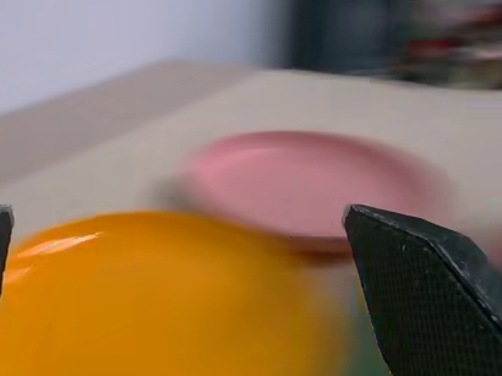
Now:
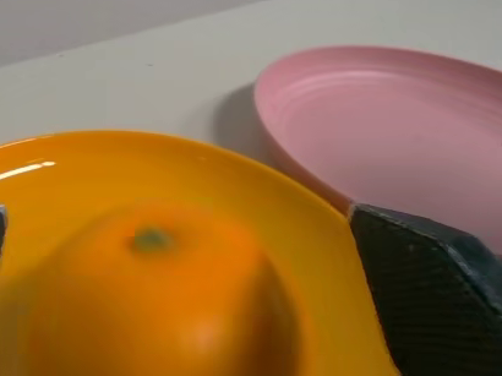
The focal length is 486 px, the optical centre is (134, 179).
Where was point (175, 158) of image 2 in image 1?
[156, 220]
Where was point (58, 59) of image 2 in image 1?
[44, 175]
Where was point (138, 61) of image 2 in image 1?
[105, 166]
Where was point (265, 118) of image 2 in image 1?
[205, 186]
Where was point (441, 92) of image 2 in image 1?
[317, 149]
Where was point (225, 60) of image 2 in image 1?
[167, 155]
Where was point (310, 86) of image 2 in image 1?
[230, 161]
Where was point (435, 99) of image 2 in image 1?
[314, 155]
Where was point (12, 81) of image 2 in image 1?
[17, 196]
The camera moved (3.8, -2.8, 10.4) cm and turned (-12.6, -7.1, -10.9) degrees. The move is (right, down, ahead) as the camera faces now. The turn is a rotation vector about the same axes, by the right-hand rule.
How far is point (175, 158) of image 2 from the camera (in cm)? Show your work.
Match in image 1: (156, 220)
Lens distortion: small
Without the rotation = (156, 220) rotated by (12.6, 7.1, 10.9) degrees = (219, 122)
Parallax in x = 219 − 175 = 44 px
Pixels from centre = 219 − 134 = 85 px
Depth = (focal length × move right − pixels from centre × move ahead) / parallax = (486 × 3.8 − 85 × 10.4) / 44 = (1846.8 − 884) / 44 = 962.8 / 44 = 21.9 cm
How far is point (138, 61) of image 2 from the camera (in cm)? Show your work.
Match in image 1: (105, 166)
Lens distortion: small
Without the rotation = (105, 166) rotated by (12.6, 7.1, 10.9) degrees = (179, 57)
Parallax in x = 179 − 138 = 41 px
Pixels from centre = 179 − 134 = 45 px
Depth = (focal length × move right − pixels from centre × move ahead) / parallax = (486 × 3.8 − 45 × 10.4) / 41 = (1846.8 − 468) / 41 = 1378.8 / 41 = 33.6 cm
